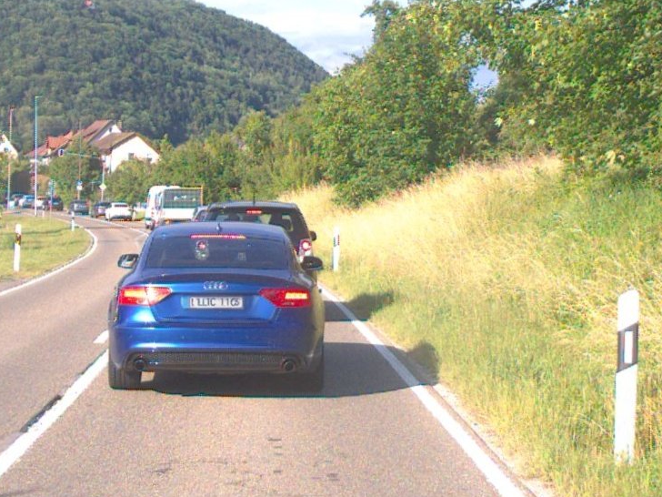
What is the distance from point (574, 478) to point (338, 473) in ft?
4.42

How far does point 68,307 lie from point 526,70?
26.9 feet

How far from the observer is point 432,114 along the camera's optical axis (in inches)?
2212

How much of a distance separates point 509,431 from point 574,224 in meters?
15.2

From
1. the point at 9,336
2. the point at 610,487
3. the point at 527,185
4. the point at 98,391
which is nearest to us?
the point at 610,487

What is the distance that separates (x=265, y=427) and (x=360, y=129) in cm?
5299

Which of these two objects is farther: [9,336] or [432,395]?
[9,336]

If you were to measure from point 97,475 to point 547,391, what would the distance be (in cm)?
381

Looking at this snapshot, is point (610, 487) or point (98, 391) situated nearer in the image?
point (610, 487)

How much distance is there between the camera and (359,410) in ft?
37.5

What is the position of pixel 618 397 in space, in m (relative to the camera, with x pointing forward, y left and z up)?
(9.97, -1.94, -0.96)

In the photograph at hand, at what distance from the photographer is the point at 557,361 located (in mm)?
12797

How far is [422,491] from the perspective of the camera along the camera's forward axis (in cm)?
817

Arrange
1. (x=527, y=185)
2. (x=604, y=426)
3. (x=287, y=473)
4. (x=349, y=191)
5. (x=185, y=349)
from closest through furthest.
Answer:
(x=287, y=473) < (x=604, y=426) < (x=185, y=349) < (x=527, y=185) < (x=349, y=191)

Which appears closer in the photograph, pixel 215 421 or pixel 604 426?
pixel 604 426

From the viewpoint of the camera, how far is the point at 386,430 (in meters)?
10.4

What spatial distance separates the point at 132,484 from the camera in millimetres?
8177

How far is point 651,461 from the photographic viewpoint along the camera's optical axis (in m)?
8.08

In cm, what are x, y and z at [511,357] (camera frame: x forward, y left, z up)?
(1384, -170, -97)

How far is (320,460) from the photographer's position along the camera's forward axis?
900cm

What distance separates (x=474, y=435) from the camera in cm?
1017

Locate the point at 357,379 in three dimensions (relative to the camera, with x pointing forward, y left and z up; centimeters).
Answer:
(1352, -24, -114)

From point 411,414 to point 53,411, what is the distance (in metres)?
2.70
